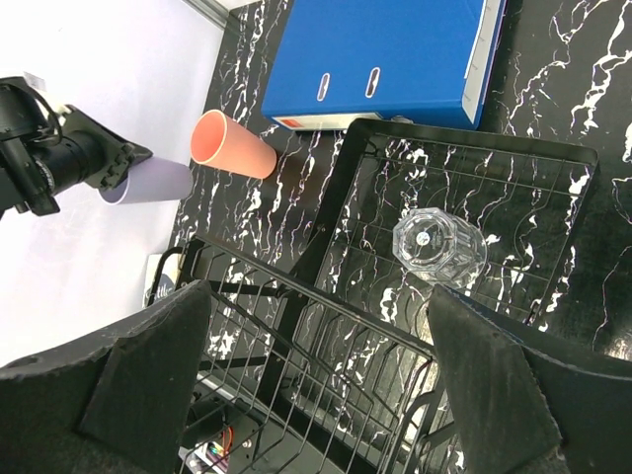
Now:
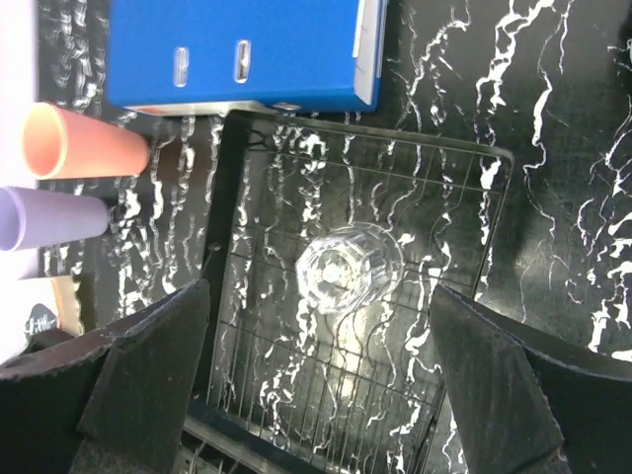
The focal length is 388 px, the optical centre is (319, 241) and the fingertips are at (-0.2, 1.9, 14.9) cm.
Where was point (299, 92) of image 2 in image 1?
[415, 104]
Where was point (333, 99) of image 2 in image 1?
[442, 112]
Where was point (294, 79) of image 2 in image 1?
[412, 94]
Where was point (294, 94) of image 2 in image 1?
[410, 106]
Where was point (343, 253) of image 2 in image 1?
[438, 219]
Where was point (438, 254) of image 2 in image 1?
[522, 254]
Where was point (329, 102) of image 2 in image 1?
[438, 116]
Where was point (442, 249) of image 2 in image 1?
[526, 250]
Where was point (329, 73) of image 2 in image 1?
[441, 90]
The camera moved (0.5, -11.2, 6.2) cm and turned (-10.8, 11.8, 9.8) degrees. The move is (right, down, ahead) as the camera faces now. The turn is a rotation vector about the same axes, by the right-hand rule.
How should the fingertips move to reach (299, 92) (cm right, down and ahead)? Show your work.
Match in image 1: (415, 104)
Lens distortion: small
With the camera's turn undone = (415, 104) rotated by (10.8, -11.8, -9.8) degrees = (306, 11)
Shift in y = 11 - 92 = -81 px
Pixels from centre = 11 - 241 = -230 px
Depth = (focal length * move down - pixels from centre * move ahead) / shift = (388 * (-11.2) - (-230) * 6.2) / (-81) = (-4345.6 - (-1426)) / (-81) = -2919.6 / (-81) = 36.0 cm
Right of the camera = (x - centre x) * depth / focal length = (299 - 319) * 36.0 / 388 = -1.9 cm
Down from the camera = (y - centre y) * depth / focal length = (92 - 241) * 36.0 / 388 = -13.8 cm
Offset = (right, down, depth) - fingertips = (-1.9, -13.8, 36.0) - (-0.2, 1.9, 14.9) = (-1.7, -15.7, 21.1) cm
Would the fingertips close on that exact spot? no
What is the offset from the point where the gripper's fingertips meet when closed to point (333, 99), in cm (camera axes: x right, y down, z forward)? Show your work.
Match in image 1: (442, 112)
Lens distortion: small
With the camera's turn undone = (442, 112) rotated by (10.8, -11.8, -9.8) degrees = (334, 18)
Shift in y = 18 - 99 = -81 px
Pixels from centre = 18 - 241 = -223 px
Depth = (focal length * move down - pixels from centre * move ahead) / shift = (388 * (-11.2) - (-223) * 6.2) / (-81) = (-4345.6 - (-1382.6)) / (-81) = -2963 / (-81) = 36.6 cm
Right of the camera = (x - centre x) * depth / focal length = (333 - 319) * 36.6 / 388 = 1.3 cm
Down from the camera = (y - centre y) * depth / focal length = (99 - 241) * 36.6 / 388 = -13.4 cm
Offset = (right, down, depth) - fingertips = (1.3, -13.4, 36.6) - (-0.2, 1.9, 14.9) = (1.5, -15.3, 21.7) cm
Would the fingertips close on that exact spot? no
